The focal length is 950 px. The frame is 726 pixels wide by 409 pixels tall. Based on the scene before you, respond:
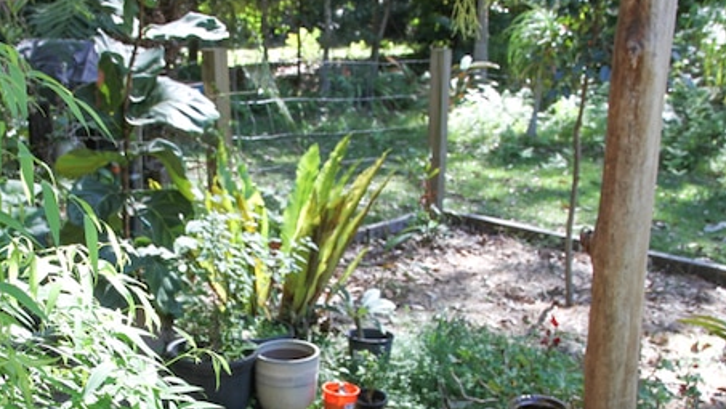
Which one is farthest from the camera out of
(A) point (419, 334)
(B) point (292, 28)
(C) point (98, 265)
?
(B) point (292, 28)

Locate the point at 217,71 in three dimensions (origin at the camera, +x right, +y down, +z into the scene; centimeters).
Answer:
(-72, -65, 465)

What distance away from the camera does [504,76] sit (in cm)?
1172

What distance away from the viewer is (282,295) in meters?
4.15

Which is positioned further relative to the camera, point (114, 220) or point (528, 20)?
point (528, 20)

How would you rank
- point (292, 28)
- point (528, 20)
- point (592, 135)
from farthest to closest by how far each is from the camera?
1. point (292, 28)
2. point (592, 135)
3. point (528, 20)

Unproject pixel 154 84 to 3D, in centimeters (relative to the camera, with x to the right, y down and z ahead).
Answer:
(-82, -47, 370)

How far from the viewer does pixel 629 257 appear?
2432 mm

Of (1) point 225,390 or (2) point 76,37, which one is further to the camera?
(2) point 76,37

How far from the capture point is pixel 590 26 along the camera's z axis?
519 cm

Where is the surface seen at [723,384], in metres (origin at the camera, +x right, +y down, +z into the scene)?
(1.58, 0.79, 4.29)

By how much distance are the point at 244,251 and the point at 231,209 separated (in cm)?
22

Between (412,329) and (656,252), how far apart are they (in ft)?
7.12

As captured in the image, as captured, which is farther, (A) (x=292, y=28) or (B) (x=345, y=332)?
(A) (x=292, y=28)

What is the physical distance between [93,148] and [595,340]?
8.70ft

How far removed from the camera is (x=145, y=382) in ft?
4.57

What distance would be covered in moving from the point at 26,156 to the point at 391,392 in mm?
2969

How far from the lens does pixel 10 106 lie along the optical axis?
3.33 ft

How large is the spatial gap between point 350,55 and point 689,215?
878 cm

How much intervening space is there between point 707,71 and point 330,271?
16.8 feet

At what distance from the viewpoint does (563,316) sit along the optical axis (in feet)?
17.0

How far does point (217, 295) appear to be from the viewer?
12.8ft

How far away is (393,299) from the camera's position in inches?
207
